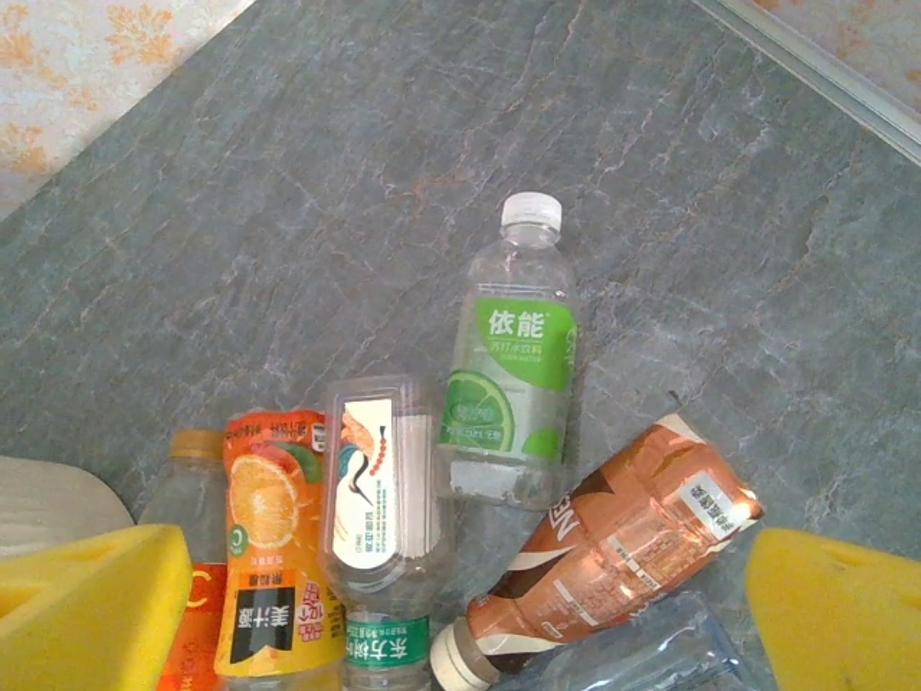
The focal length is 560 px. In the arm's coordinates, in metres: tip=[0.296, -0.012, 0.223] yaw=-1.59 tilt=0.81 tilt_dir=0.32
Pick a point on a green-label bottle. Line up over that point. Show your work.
Green-label bottle: at (511, 360)
Where the gripper would land: (589, 527)
Error right in the picture ≈ -0.030 m
Error up in the picture ≈ 0.073 m
Picture right, in the arm's axes = (cos(yaw), sin(yaw)) = (cos(-1.59), sin(-1.59)) = (-0.019, -1.000)
Picture up, in the arm's axes = (-sin(yaw), cos(yaw)) = (1.000, -0.019)
Move = error right · picture right + error up · picture up = -0.030 · (-0.019, -1.000) + 0.073 · (1.000, -0.019) = (0.074, 0.029) m
New position = tip + move = (0.296, -0.012) + (0.074, 0.029) = (0.370, 0.017) m
Length of the move = √(0.074² + 0.029²) = 0.079 m
Lined up already (within 0.02 m)? 0.079 ≥ 0.02, so no
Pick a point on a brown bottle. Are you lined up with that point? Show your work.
Brown bottle: at (619, 547)
Where the gripper would land: (589, 527)
Error right in the picture ≈ 0.012 m
Error up in the picture ≈ -0.008 m
Picture right, in the arm's axes = (cos(yaw), sin(yaw)) = (cos(-1.59), sin(-1.59)) = (-0.019, -1.000)
Picture up, in the arm's axes = (-sin(yaw), cos(yaw)) = (1.000, -0.019)
Move = error right · picture right + error up · picture up = 0.012 · (-0.019, -1.000) + (-0.008) · (1.000, -0.019) = (-0.008, -0.012) m
New position = tip + move = (0.296, -0.012) + (-0.008, -0.012) = (0.288, -0.024) m
Length of the move = √((-0.008)² + (-0.012)²) = 0.014 m
Lined up (within 0.02 m)? 0.014 < 0.02, so yes
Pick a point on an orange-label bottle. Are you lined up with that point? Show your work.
Orange-label bottle: at (274, 576)
Where the gripper would land: (589, 527)
Error right in the picture ≈ -0.150 m
Error up in the picture ≈ -0.024 m
Picture right, in the arm's axes = (cos(yaw), sin(yaw)) = (cos(-1.59), sin(-1.59)) = (-0.019, -1.000)
Picture up, in the arm's axes = (-sin(yaw), cos(yaw)) = (1.000, -0.019)
Move = error right · picture right + error up · picture up = -0.150 · (-0.019, -1.000) + (-0.024) · (1.000, -0.019) = (-0.021, 0.150) m
New position = tip + move = (0.296, -0.012) + (-0.021, 0.150) = (0.275, 0.138) m
Length of the move = √((-0.021)² + 0.150²) = 0.151 m
Lined up (within 0.02 m)? 0.151 ≥ 0.02, so no
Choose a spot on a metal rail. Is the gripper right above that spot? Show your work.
Metal rail: at (820, 74)
Where the gripper would land: (589, 527)
Error right in the picture ≈ 0.139 m
Error up in the picture ≈ 0.246 m
Picture right, in the arm's axes = (cos(yaw), sin(yaw)) = (cos(-1.59), sin(-1.59)) = (-0.019, -1.000)
Picture up, in the arm's axes = (-sin(yaw), cos(yaw)) = (1.000, -0.019)
Move = error right · picture right + error up · picture up = 0.139 · (-0.019, -1.000) + 0.246 · (1.000, -0.019) = (0.243, -0.144) m
New position = tip + move = (0.296, -0.012) + (0.243, -0.144) = (0.539, -0.156) m
Length of the move = √(0.243² + (-0.144)²) = 0.282 m
Lined up (within 0.02 m)? 0.282 ≥ 0.02, so no
